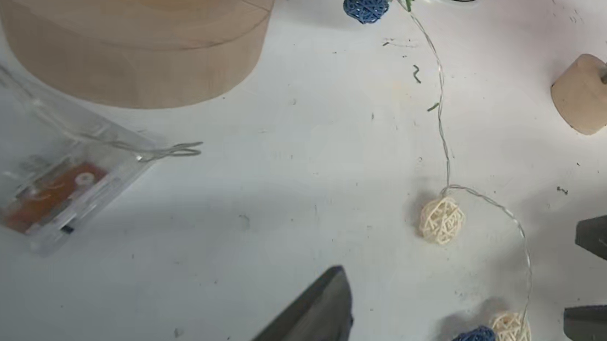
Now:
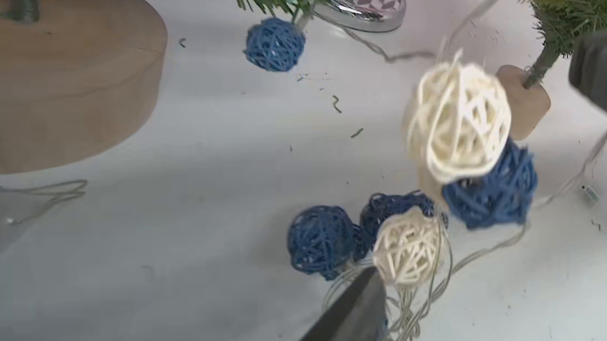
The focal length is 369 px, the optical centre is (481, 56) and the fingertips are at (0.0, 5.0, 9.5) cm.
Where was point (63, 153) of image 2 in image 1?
[182, 97]
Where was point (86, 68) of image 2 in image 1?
[207, 22]
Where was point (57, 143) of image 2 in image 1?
[177, 88]
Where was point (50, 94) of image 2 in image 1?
[177, 45]
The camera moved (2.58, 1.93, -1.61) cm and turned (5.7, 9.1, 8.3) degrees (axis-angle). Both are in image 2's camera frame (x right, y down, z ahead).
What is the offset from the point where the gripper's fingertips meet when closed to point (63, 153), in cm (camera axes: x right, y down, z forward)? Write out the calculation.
Match in image 1: (182, 97)
Lens distortion: small
Without the rotation = (182, 97) rotated by (-5.7, -9.1, -8.3) degrees = (74, 201)
Shift in y = 201 − 153 = 48 px
Pixels from centre = 201 − 56 = 145 px
Depth = (focal length × move down − pixels from centre × move ahead) / shift = (369 × 1.93 − 145 × (-1.61)) / 48 = (712.17 − (-233.45)) / 48 = 945.62 / 48 = 19.7 cm
Right of the camera ≈ -22.5 cm
Down from the camera ≈ 4.9 cm
Offset = (right, down, depth) − fingertips = (-22.5, 4.9, 19.7) − (0.0, 5.0, 9.5) = (-22.5, -0.1, 10.2) cm
Between the fingers? no
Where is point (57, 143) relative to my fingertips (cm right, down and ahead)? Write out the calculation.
Match in image 1: (177, 88)
Lens distortion: small
Without the rotation = (177, 88) rotated by (-5.7, -9.1, -8.3) degrees = (67, 191)
Shift in y = 191 − 143 = 48 px
Pixels from centre = 191 − 56 = 135 px
Depth = (focal length × move down − pixels from centre × move ahead) / shift = (369 × 1.93 − 135 × (-1.61)) / 48 = (712.17 − (-217.35)) / 48 = 929.52 / 48 = 19.4 cm
Right of the camera ≈ -22.5 cm
Down from the camera ≈ 4.3 cm
Offset = (right, down, depth) − fingertips = (-22.5, 4.3, 19.4) − (0.0, 5.0, 9.5) = (-22.5, -0.7, 9.9) cm
Between the fingers? no
